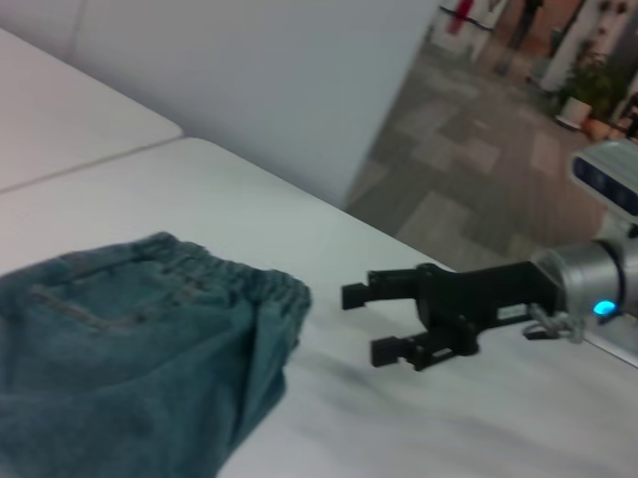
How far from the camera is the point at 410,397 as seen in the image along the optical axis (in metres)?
0.549

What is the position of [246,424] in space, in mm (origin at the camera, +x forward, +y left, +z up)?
(422, 42, -107)

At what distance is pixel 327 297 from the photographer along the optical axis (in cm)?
63.5

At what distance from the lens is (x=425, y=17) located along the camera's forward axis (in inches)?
30.36

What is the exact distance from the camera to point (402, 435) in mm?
503

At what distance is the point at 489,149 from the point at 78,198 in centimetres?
382.6

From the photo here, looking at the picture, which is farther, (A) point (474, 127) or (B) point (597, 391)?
(A) point (474, 127)

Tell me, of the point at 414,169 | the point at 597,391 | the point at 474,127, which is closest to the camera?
the point at 597,391

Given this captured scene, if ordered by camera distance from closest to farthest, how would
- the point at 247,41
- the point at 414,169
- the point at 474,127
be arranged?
the point at 247,41 < the point at 414,169 < the point at 474,127

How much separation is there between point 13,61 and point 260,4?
28.4cm

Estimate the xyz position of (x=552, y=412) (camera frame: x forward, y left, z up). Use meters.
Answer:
(0.611, -0.195, -0.146)

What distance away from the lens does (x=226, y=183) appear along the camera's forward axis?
2.507ft

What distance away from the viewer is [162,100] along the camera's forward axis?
889 mm

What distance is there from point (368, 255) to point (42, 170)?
0.317 meters

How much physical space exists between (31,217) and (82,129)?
204mm

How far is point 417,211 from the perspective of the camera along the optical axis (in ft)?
9.449

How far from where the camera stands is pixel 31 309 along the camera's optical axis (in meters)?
0.443

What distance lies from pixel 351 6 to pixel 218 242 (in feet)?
1.035

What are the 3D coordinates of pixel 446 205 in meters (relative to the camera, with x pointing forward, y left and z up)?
(3.085, -0.541, 0.142)

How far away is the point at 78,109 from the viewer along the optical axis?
78.7 centimetres

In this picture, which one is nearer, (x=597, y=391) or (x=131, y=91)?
(x=597, y=391)

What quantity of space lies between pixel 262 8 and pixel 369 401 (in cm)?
48.5
